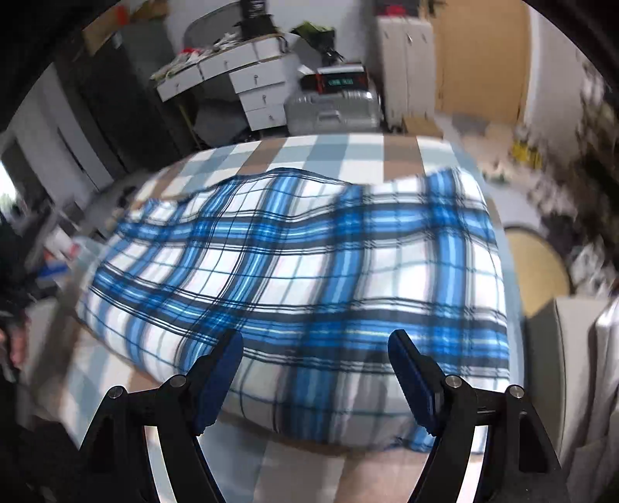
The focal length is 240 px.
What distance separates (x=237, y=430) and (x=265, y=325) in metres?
0.105

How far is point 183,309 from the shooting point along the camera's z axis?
228 mm

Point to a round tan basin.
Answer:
(538, 267)

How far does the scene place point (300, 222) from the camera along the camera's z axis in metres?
0.267

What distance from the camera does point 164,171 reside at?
19.90 inches

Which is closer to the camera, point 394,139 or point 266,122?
point 394,139

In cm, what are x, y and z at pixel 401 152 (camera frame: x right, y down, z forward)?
(14.2, -19.0, 34.8)

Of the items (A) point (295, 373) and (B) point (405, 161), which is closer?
(A) point (295, 373)

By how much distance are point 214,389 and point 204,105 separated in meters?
1.829

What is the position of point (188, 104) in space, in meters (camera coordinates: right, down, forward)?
(-0.927, -1.170, 1.246)

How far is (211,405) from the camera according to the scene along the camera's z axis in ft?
0.227

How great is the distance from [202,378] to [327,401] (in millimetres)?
108

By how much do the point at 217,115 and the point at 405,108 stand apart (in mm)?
1200

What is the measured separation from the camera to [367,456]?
5.62 inches

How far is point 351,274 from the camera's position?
0.703 ft

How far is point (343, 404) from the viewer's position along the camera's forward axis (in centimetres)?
14.6

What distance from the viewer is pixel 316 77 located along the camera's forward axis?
82.9 centimetres

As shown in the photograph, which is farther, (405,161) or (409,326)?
(405,161)

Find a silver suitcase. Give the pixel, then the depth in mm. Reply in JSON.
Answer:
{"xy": [333, 108], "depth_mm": 926}
